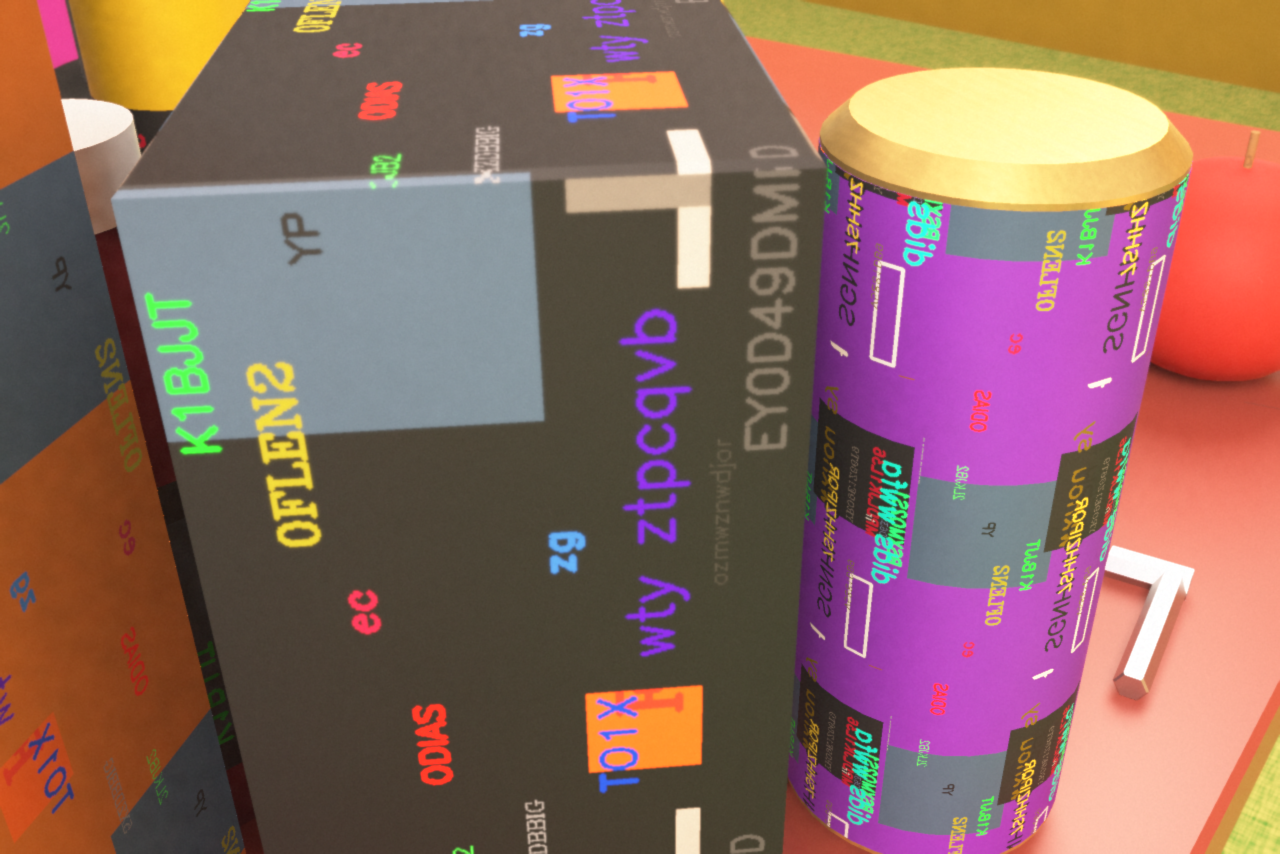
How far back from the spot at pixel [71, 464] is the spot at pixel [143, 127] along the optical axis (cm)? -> 23.0 cm
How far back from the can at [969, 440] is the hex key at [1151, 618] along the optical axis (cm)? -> 10.0 cm
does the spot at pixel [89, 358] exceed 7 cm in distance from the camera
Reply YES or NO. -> YES
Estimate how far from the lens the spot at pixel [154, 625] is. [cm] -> 17.3 cm
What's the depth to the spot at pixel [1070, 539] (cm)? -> 20.0 cm
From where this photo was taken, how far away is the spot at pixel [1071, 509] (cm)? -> 19.7 cm
